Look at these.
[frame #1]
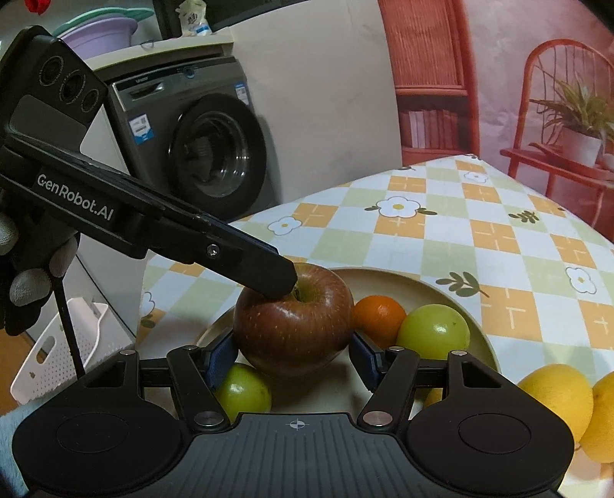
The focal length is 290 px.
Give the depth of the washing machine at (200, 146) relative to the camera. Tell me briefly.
About 39.5 inches from the camera.
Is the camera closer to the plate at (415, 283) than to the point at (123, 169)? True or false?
True.
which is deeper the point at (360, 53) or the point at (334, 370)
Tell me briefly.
the point at (360, 53)
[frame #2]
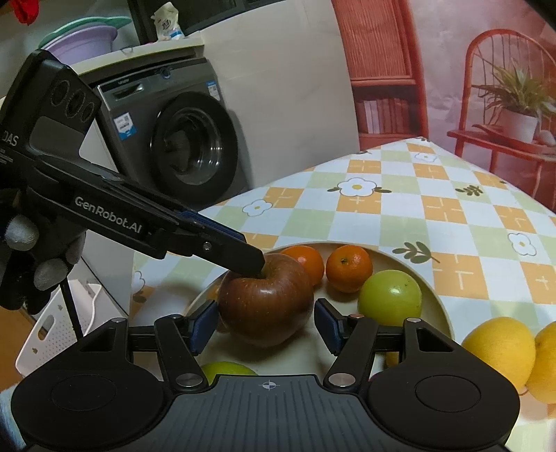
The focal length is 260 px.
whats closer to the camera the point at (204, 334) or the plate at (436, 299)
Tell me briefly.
Going with the point at (204, 334).
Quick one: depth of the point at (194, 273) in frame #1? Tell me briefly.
I'd estimate 12.0 inches.
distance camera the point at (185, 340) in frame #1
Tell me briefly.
Estimated at 9.0 inches.
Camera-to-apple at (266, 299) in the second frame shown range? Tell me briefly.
Looks like 5.3 inches.
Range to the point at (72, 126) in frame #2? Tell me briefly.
5.1 inches.
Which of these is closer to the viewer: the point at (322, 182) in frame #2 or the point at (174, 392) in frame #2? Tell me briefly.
That's the point at (174, 392) in frame #2.
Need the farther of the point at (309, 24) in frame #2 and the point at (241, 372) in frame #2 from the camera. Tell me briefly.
The point at (309, 24) in frame #2 is deeper.
